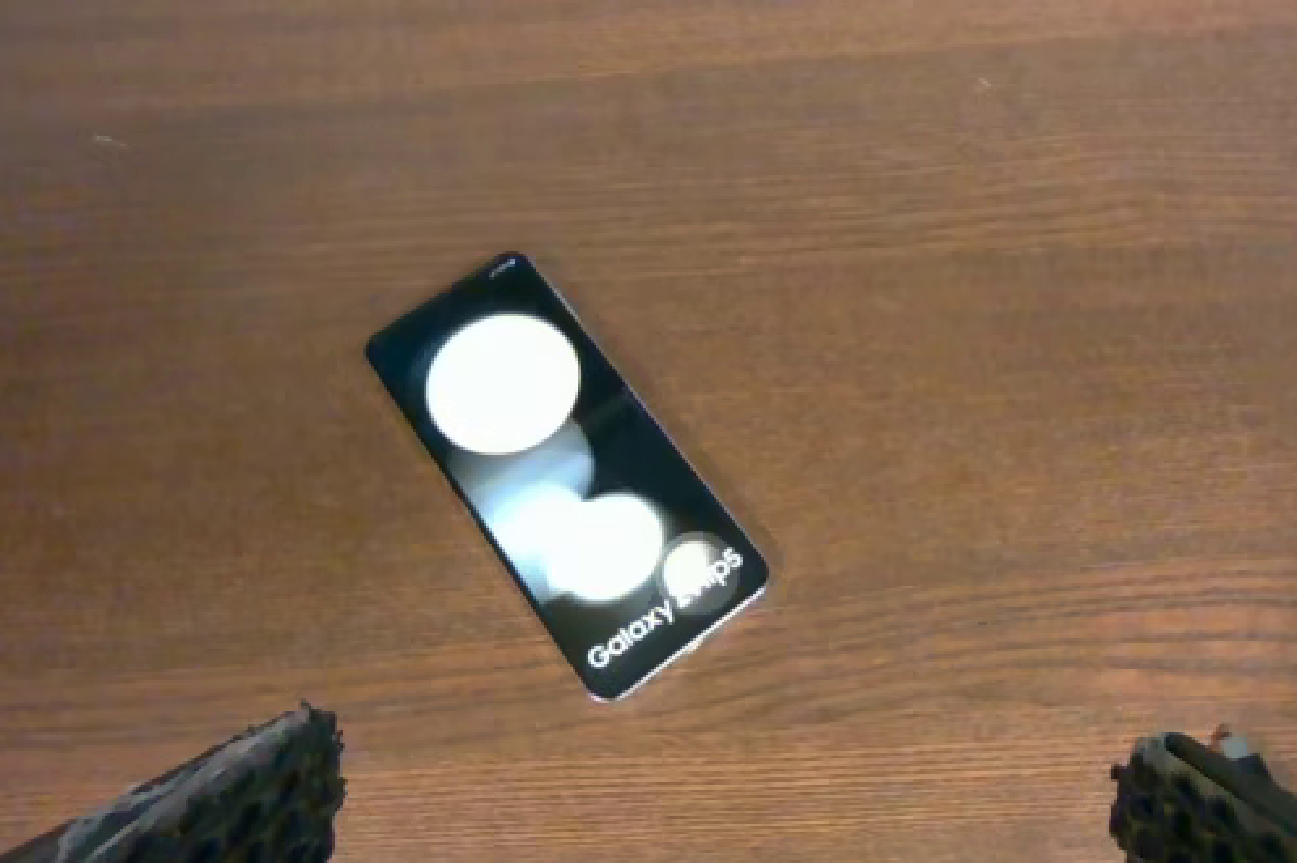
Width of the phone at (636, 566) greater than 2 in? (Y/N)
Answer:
Y
